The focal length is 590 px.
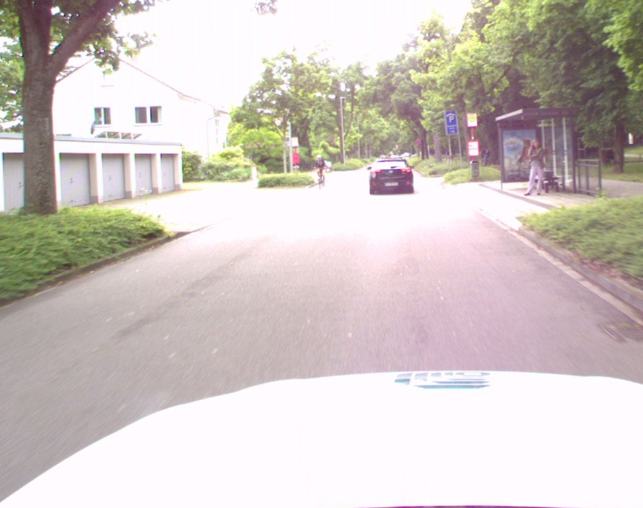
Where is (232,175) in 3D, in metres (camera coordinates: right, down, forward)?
(-5.90, -5.62, 42.82)

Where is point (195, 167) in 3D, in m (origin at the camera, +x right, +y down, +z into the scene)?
(-8.31, -6.05, 42.60)

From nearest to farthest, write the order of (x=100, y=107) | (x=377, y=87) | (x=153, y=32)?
(x=153, y=32) < (x=100, y=107) < (x=377, y=87)

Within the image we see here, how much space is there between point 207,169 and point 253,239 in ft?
107

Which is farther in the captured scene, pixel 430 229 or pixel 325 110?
pixel 325 110

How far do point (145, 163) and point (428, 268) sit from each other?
77.4 feet

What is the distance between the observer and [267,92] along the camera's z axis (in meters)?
34.6

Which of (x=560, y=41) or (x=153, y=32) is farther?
(x=560, y=41)

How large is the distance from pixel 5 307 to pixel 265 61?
28.2 metres

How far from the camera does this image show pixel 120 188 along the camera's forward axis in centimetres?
2652

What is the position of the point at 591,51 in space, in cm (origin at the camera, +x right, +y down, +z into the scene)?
(1076, -784, 2102)

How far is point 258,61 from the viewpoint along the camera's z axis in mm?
33487

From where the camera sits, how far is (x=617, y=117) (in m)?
21.8

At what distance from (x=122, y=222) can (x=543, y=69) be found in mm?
18508

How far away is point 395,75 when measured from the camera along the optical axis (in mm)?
47153

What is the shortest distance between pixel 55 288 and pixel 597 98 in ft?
70.2

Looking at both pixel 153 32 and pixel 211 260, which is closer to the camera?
pixel 211 260

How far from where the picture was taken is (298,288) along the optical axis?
23.4 ft

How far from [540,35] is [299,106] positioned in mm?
14673

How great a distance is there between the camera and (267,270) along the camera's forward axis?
861 cm

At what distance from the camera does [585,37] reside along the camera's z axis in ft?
78.5

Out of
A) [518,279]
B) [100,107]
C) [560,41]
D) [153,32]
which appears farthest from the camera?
[100,107]

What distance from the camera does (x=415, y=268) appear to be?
25.5 feet
